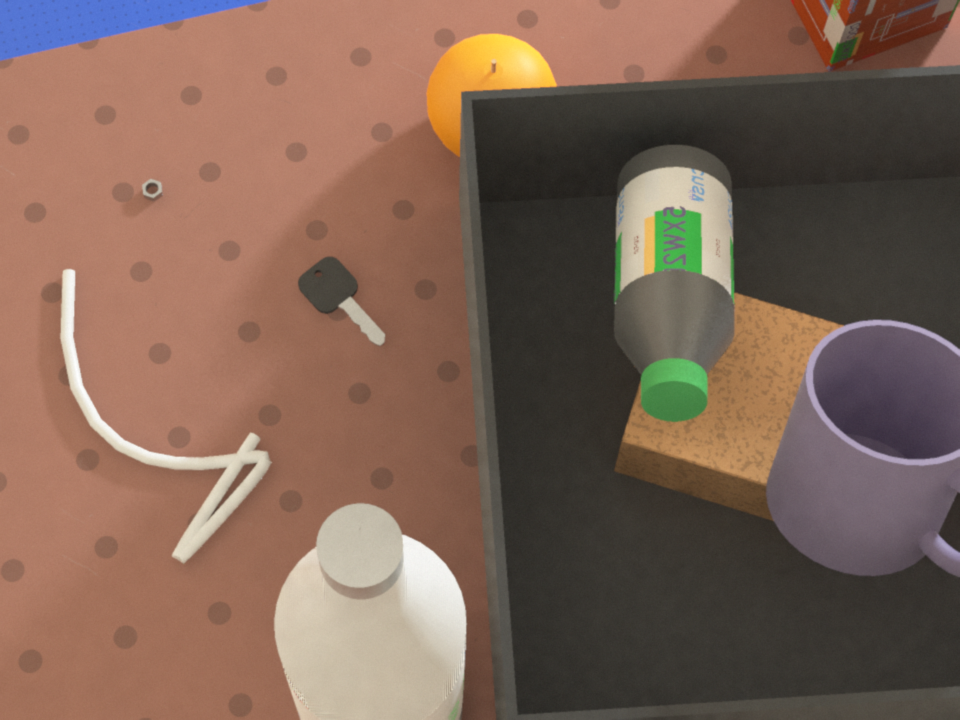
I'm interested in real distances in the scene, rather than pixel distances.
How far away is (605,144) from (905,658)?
0.291m

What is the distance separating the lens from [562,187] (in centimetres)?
108.7

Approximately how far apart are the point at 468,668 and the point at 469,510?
0.260 ft

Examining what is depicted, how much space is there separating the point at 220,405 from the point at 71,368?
7.7cm

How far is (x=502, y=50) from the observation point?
3.494 feet

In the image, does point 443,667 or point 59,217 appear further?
point 59,217

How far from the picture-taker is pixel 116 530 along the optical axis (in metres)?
1.037

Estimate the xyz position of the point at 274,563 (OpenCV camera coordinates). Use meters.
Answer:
(-0.101, 0.100, 1.032)

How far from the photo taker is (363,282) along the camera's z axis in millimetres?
1085

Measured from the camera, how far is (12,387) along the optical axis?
1.062 m

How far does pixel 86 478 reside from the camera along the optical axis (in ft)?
3.431

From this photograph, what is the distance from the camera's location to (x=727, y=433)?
1.005 meters

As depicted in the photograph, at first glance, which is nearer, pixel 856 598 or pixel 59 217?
pixel 856 598

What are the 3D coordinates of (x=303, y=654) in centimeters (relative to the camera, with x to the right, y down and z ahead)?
(-6.8, 11.3, 81.0)

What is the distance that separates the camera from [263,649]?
1017mm

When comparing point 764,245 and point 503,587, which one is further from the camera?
point 764,245

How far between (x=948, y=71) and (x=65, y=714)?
520 mm
